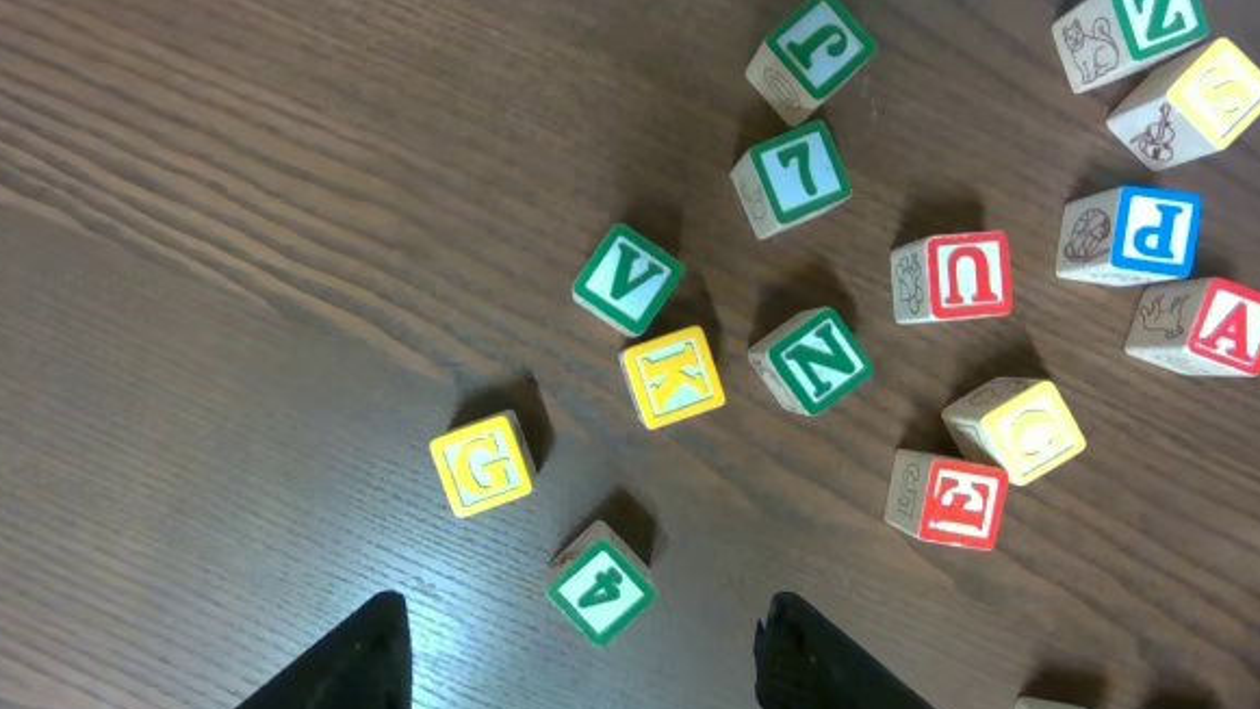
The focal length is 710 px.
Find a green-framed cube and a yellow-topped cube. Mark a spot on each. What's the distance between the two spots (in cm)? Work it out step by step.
Green-framed cube: at (630, 276), depth ≈ 25.0 cm
Yellow-topped cube: at (669, 363), depth ≈ 25.2 cm
Gap across the image ≈ 3.4 cm
Depth gap = 25.2 − 25.0 = 0.2 cm
Total distance = √(gap across the image² + depth gap²) = √(3.4² + 0.2²) = 3.4 cm
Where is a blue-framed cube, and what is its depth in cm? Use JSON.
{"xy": [1130, 228], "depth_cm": 25.1}
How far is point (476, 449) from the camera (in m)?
0.252
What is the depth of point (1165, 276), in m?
0.254
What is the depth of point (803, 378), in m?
0.252
